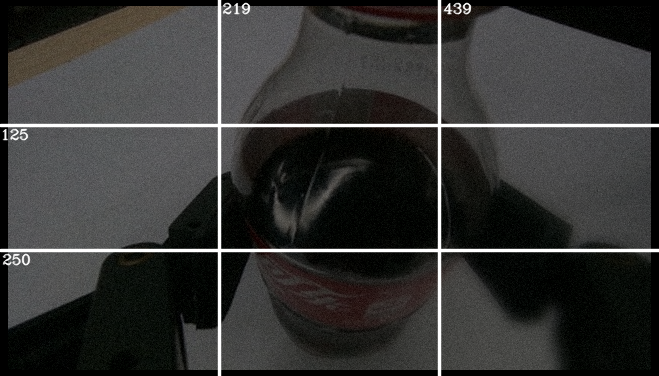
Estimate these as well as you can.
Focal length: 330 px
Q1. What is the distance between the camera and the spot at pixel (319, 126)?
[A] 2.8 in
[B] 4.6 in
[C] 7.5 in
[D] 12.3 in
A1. A

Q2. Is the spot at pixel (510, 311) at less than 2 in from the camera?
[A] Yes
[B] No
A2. B

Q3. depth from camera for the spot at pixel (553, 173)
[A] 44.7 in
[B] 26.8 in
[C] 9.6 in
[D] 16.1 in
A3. C

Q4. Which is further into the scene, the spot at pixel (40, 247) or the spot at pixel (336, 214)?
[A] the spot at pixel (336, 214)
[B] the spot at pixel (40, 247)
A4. B

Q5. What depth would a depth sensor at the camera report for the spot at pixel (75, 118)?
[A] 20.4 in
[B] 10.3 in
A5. B

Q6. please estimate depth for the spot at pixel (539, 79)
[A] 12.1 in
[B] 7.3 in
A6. A

